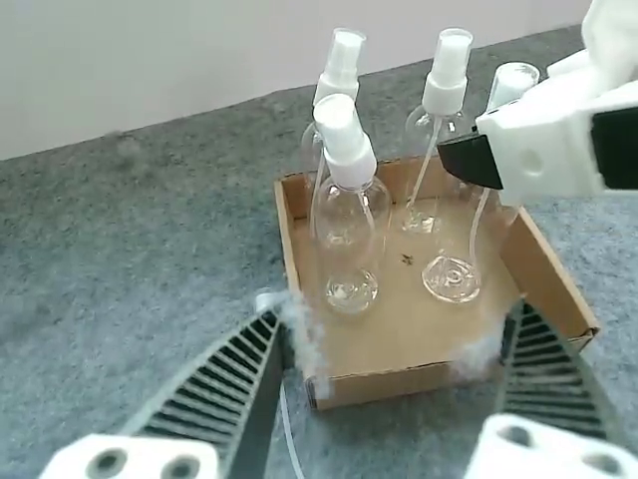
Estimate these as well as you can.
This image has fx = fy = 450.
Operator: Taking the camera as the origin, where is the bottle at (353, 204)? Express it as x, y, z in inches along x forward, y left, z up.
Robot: (8.9, -0.7, 0.7)
